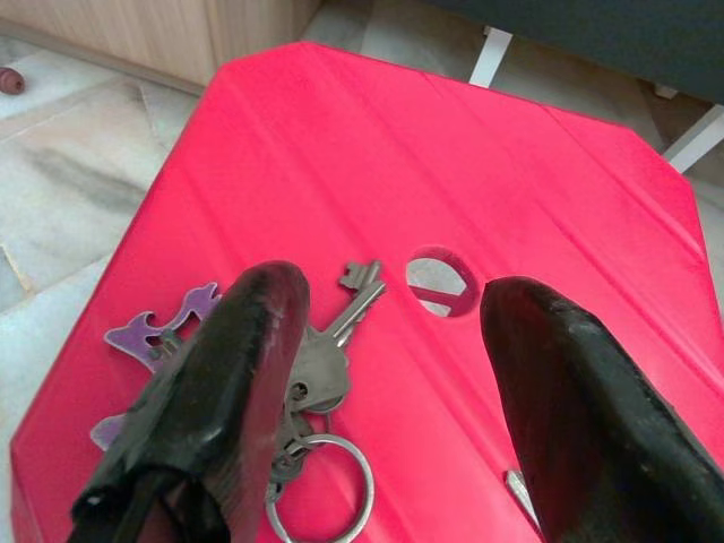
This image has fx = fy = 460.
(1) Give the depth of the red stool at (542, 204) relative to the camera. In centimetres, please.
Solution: 21.9
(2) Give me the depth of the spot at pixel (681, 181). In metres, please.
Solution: 0.247
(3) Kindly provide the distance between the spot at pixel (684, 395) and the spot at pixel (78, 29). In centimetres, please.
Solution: 86.7
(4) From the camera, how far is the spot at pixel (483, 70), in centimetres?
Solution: 83.3
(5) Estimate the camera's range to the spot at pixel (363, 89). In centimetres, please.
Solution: 24.1
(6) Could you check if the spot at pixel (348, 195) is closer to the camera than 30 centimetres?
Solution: yes
